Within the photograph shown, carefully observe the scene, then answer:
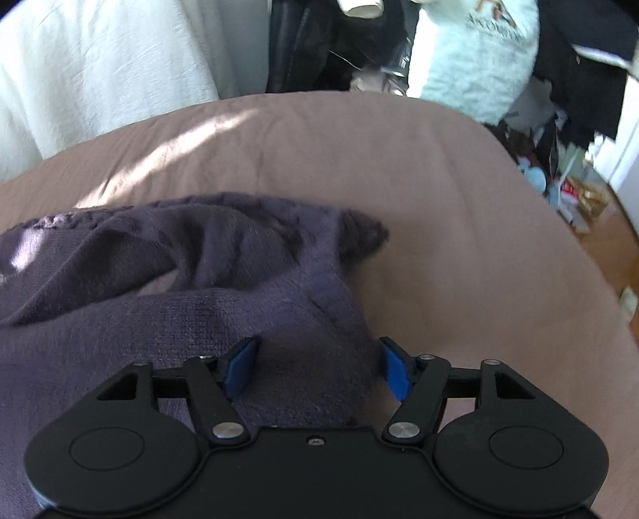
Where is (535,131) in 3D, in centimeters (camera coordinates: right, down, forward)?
(102.3, -67.1, 93.1)

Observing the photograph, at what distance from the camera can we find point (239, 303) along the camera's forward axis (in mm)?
134

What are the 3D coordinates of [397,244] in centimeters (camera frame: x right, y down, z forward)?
(6.1, -2.4, 20.5)

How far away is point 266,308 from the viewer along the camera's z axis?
0.432ft

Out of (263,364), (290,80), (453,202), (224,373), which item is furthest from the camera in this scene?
(290,80)

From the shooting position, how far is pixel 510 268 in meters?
0.193

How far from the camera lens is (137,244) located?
6.82 inches

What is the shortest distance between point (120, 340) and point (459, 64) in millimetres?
784

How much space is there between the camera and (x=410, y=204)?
233mm

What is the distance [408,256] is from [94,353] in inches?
8.15

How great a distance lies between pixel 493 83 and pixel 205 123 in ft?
2.255

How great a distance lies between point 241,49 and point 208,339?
0.736m

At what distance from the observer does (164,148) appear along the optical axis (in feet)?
0.981

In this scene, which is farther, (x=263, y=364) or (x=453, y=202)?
(x=453, y=202)

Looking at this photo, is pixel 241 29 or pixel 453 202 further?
pixel 241 29

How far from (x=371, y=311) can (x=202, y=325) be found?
97mm

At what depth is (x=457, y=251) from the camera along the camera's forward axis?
202mm

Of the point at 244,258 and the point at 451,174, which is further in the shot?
the point at 451,174

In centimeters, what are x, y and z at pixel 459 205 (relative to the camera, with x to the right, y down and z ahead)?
(13.2, -6.5, 23.5)

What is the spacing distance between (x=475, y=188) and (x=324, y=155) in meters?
0.157

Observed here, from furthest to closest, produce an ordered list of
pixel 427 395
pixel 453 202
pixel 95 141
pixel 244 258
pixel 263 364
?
pixel 95 141, pixel 453 202, pixel 244 258, pixel 263 364, pixel 427 395

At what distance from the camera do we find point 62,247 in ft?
0.610

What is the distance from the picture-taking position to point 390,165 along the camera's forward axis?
0.269 metres
